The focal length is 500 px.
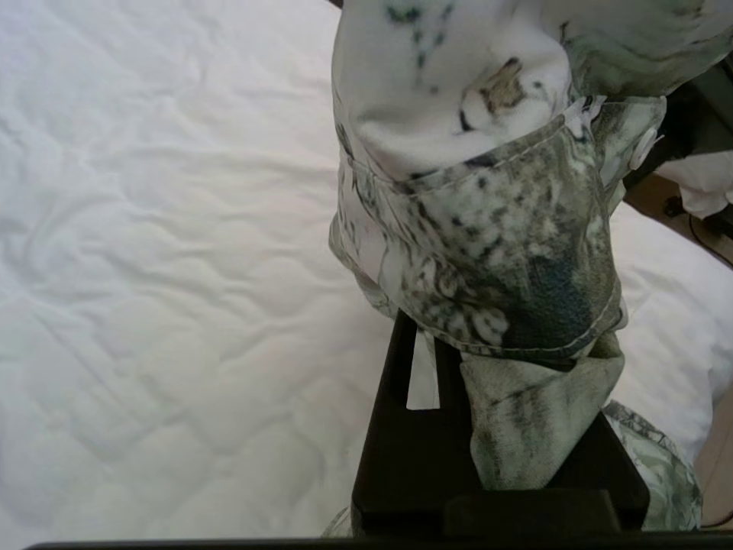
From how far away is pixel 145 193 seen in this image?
575mm

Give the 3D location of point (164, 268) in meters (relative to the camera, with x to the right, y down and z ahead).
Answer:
(-0.203, -0.006, 0.530)

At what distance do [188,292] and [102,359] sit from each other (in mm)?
95

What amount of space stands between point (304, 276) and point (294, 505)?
22.2 centimetres

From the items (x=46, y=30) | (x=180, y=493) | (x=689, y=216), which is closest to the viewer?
(x=180, y=493)

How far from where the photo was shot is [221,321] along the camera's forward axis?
50.1 cm

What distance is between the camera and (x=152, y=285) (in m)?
0.519

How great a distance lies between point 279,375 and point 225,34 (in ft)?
1.651

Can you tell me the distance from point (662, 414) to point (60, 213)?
65.6 centimetres

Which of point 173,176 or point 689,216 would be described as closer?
point 173,176

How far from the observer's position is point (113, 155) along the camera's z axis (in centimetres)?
60.0

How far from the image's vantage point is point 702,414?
481mm

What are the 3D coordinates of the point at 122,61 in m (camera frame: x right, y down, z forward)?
(-0.312, -0.276, 0.679)

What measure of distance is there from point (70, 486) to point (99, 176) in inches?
12.89

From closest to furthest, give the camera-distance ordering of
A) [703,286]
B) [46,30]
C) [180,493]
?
[180,493]
[703,286]
[46,30]

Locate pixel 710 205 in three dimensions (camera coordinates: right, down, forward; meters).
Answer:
(0.796, -0.162, 1.073)

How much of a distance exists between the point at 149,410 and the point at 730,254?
1.579 metres

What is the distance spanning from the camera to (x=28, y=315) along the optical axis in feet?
1.638

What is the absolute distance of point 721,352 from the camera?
51.6cm

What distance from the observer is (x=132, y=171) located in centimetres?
58.9

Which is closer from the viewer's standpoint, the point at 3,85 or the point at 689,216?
the point at 3,85

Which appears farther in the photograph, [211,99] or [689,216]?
[689,216]

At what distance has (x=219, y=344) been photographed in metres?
0.490
